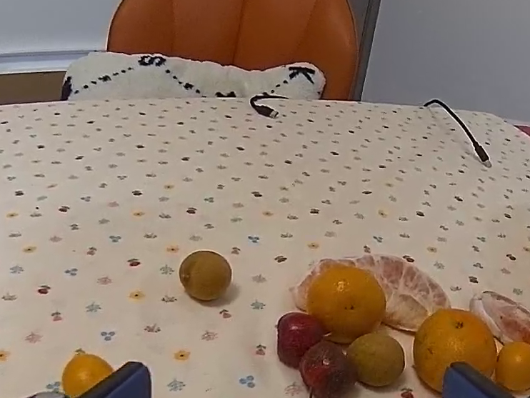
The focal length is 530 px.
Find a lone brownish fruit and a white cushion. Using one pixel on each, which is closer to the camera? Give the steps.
Lone brownish fruit: pixel (204, 274), depth ≈ 27.7 cm
White cushion: pixel (191, 81), depth ≈ 91.0 cm
Compare the depths: 27.7 < 91.0
Closer: lone brownish fruit
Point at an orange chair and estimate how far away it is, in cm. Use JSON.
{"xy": [235, 16], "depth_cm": 99.3}
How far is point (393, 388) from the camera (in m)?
0.25
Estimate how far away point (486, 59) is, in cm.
137.6
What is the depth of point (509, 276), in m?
0.36
